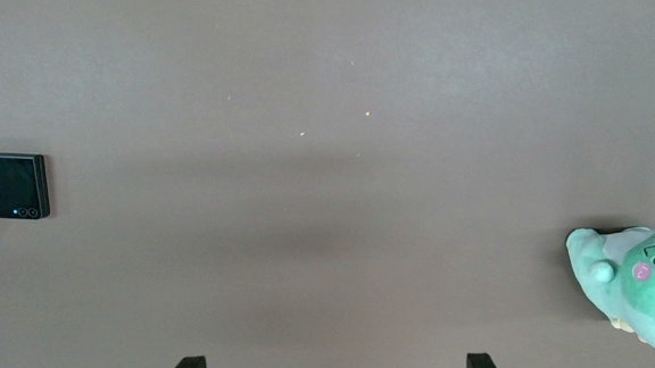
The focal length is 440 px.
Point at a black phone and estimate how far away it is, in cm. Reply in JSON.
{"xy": [24, 183], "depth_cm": 55.2}
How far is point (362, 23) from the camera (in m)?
0.505
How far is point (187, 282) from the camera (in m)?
0.588
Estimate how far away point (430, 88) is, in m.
0.517
